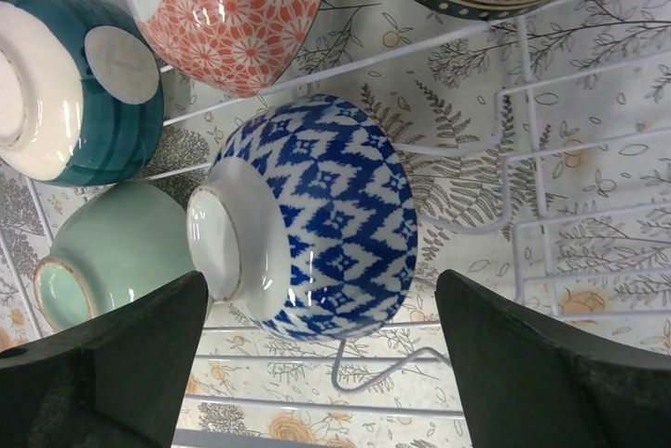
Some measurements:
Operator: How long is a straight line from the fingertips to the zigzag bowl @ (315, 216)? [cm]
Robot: Estimated at 2.4 centimeters.
